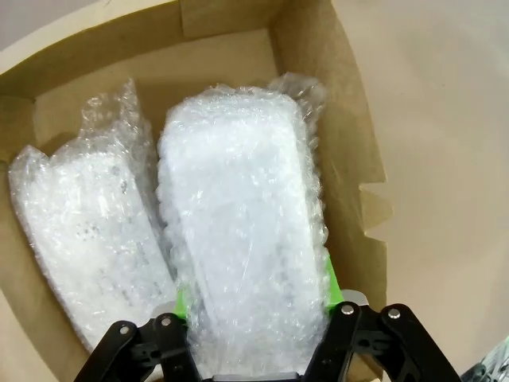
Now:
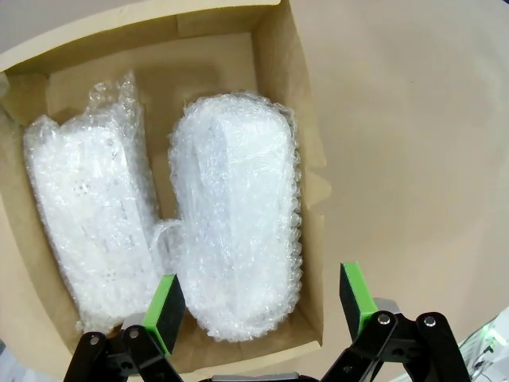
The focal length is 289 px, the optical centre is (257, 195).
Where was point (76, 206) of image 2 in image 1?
[84, 254]
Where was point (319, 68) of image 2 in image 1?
hidden
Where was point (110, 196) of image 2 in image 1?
[124, 238]
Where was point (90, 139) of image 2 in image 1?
[90, 169]
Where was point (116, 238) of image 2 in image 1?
[138, 287]
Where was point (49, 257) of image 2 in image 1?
[59, 316]
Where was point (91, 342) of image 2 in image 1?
on the gripper
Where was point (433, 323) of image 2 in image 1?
on the gripper
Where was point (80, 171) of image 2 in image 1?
[84, 211]
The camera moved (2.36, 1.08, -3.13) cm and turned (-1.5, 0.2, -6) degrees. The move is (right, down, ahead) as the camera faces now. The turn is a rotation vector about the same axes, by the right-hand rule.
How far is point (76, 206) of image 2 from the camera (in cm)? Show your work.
In image 1: (84, 254)
Lens distortion: too large to triangulate
Estimated depth ≈ 16.2 cm
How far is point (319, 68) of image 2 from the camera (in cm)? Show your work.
In image 1: hidden, so can't triangulate
Estimated depth ≈ 23.0 cm
